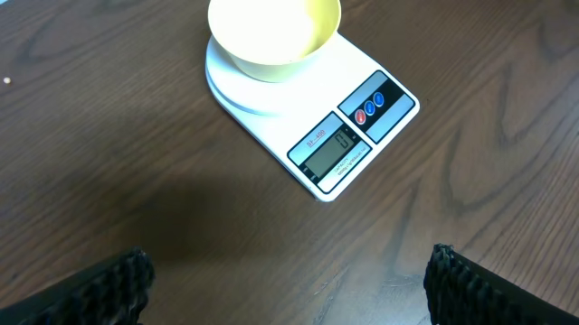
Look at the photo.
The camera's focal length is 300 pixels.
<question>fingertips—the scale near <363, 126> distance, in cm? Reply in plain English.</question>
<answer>The scale near <363, 126> sits 22 centimeters from the gripper's fingertips.</answer>
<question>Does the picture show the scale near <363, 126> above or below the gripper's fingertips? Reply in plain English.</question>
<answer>In the picture, the scale near <363, 126> is above the gripper's fingertips.</answer>
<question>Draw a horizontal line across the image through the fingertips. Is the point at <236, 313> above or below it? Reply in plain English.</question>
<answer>In the image, the point at <236, 313> is below the fingertips.</answer>
